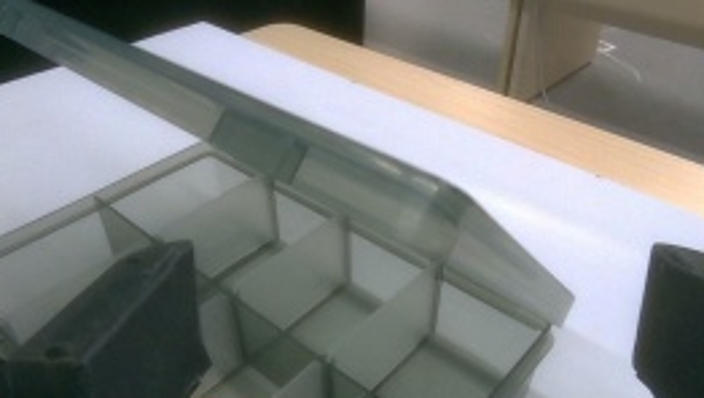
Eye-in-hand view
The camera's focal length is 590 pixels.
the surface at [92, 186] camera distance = 34 centimetres
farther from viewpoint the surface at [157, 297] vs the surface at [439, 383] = the surface at [439, 383]
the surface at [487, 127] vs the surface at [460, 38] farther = the surface at [460, 38]
